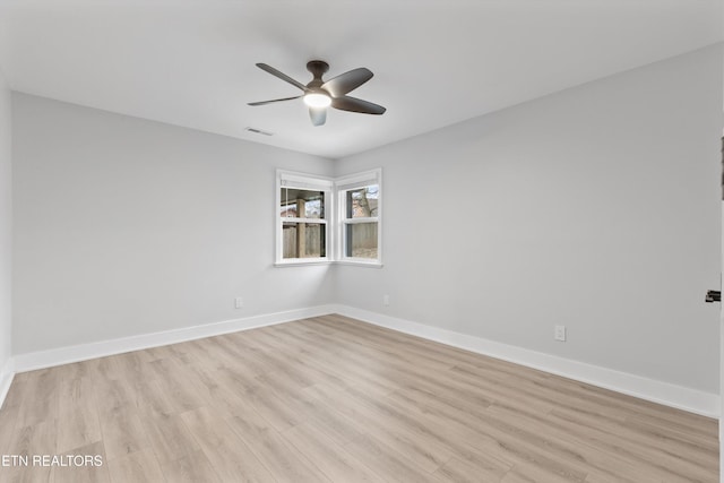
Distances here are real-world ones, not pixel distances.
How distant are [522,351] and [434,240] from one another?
145 cm

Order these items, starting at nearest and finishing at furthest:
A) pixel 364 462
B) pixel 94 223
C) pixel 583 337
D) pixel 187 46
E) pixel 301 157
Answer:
pixel 364 462 < pixel 187 46 < pixel 583 337 < pixel 94 223 < pixel 301 157

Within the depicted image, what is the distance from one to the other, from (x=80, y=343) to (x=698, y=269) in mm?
5155

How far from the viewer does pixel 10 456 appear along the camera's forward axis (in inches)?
69.2

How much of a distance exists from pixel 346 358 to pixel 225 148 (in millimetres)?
2917

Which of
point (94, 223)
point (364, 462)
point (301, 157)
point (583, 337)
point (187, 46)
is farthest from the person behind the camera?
point (301, 157)

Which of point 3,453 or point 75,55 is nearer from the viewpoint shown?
point 3,453

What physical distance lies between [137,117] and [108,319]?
6.92 feet

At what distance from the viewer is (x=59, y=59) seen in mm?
2367

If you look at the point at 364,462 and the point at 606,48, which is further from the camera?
the point at 606,48

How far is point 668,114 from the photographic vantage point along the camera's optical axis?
234 cm

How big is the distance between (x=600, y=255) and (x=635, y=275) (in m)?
0.26

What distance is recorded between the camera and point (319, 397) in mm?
2424

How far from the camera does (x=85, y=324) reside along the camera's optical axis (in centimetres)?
318

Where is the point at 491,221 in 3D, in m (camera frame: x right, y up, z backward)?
(1.32, 0.21, -3.33)

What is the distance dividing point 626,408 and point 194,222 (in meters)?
4.34

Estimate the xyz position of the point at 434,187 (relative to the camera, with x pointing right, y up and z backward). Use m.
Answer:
(0.86, 0.64, -3.85)

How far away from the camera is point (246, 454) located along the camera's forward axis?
1784 millimetres

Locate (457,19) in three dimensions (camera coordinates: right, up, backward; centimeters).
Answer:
(57, 133, -196)

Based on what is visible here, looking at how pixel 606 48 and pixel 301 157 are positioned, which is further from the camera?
pixel 301 157

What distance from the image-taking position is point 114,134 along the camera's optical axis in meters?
3.33

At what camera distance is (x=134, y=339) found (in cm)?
342

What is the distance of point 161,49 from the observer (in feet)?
7.34
